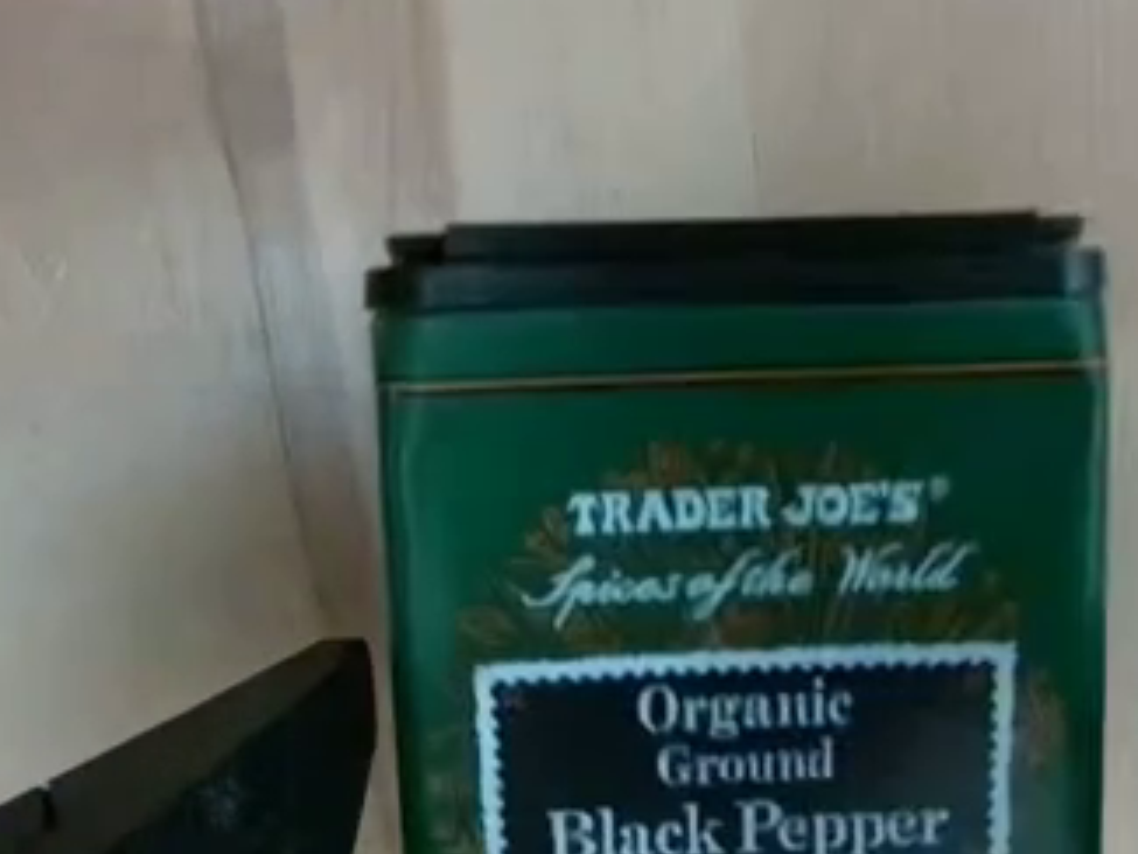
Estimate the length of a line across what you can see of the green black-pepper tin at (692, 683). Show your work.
Actual size ~ 5.6 cm
Endpoints: (396, 691), (1100, 673)
Apparent size = sqrt((1100 - 396)**2 + (691 - 673)**2) = 704 px
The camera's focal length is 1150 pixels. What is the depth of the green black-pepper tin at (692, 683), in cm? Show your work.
Depth = focal length * actual size / apparent size = 1150 * 5.6 / 704 = 9.1 cm
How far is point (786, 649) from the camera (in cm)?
9.0
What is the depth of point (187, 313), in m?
0.114
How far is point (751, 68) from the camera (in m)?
0.112
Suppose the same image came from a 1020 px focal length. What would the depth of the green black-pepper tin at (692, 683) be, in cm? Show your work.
Depth = focal length * actual size / apparent size = 1020 * 5.6 / 704 = 8.1 cm
